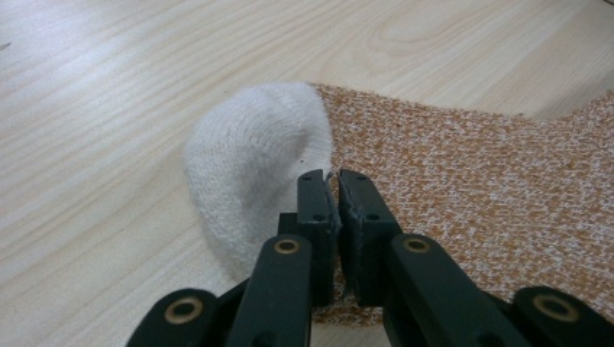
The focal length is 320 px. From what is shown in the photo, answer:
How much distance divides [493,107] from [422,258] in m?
0.152

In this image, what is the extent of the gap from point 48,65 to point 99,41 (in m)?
0.030

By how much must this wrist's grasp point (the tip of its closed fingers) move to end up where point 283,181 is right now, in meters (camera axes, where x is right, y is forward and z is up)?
(-0.020, 0.025, 0.004)

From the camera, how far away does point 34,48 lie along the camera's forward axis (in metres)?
0.180

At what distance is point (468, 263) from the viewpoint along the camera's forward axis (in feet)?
0.384

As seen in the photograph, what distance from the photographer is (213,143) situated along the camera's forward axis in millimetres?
138

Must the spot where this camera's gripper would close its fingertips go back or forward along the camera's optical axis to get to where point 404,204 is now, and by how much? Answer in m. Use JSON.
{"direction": "forward", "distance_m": 0.021}

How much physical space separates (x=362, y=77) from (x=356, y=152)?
0.055 meters

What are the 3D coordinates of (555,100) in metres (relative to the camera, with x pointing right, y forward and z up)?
(0.148, 0.185, 0.044)

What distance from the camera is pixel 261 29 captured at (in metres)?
0.198

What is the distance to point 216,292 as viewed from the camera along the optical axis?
0.379 ft

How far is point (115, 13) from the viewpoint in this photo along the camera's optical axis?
0.197 metres

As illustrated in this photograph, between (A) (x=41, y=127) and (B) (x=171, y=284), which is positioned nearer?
(B) (x=171, y=284)

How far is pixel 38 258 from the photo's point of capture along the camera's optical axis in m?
0.128

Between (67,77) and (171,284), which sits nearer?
(171,284)

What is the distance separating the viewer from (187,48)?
0.187 meters

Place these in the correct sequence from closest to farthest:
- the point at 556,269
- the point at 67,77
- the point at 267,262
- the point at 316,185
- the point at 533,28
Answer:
the point at 267,262
the point at 316,185
the point at 556,269
the point at 67,77
the point at 533,28

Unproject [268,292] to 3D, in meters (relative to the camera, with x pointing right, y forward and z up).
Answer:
(-0.007, 0.057, -0.022)

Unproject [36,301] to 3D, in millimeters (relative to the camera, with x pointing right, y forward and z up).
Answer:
(-105, 121, -50)

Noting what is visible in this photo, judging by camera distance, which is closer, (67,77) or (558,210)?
(558,210)

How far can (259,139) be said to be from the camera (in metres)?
0.140

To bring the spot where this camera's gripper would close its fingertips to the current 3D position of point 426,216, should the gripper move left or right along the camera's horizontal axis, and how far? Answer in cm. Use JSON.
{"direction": "right", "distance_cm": 4.0}

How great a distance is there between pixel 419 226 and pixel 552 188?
73 millimetres

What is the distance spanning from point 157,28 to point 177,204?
0.122m

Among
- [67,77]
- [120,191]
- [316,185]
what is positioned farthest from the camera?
[67,77]

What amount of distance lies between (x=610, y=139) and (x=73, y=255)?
0.265 m

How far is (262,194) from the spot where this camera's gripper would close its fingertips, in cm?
3.2
